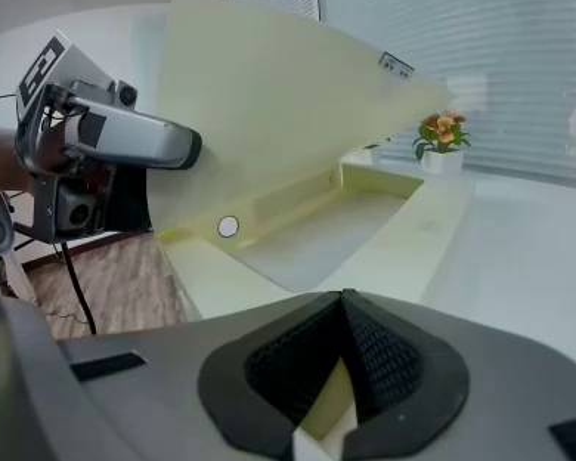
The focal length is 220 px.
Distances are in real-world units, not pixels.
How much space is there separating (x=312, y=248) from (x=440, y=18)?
2.001 feet

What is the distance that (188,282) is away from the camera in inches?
6.16

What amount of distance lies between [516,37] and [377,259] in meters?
0.548

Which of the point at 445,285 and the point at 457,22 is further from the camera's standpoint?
the point at 457,22

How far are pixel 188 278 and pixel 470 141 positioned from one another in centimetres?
59.1

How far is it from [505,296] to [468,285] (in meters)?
0.034

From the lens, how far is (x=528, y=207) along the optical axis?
0.216 m

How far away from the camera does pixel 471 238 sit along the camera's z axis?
0.686 ft

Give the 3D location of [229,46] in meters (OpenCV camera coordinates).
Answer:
(-0.036, -0.092, 0.093)

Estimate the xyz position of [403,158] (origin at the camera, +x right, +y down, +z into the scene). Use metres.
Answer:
(0.337, -0.204, 0.569)

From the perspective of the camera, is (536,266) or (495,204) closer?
(536,266)

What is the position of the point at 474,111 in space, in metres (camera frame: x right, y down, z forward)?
(0.420, -0.258, 0.342)

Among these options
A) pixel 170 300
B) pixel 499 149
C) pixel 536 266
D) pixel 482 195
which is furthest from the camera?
pixel 170 300

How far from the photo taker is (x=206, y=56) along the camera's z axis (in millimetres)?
95

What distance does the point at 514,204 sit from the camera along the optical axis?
23.4 centimetres

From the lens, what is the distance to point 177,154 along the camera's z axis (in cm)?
11.9

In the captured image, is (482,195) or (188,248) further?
(482,195)

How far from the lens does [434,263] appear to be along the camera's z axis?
130mm

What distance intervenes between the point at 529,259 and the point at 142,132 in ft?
1.112

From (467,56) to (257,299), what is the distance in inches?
23.99

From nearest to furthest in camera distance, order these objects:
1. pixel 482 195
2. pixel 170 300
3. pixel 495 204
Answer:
pixel 495 204 < pixel 482 195 < pixel 170 300

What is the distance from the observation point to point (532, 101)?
0.223 meters

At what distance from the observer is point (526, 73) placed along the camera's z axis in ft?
0.674
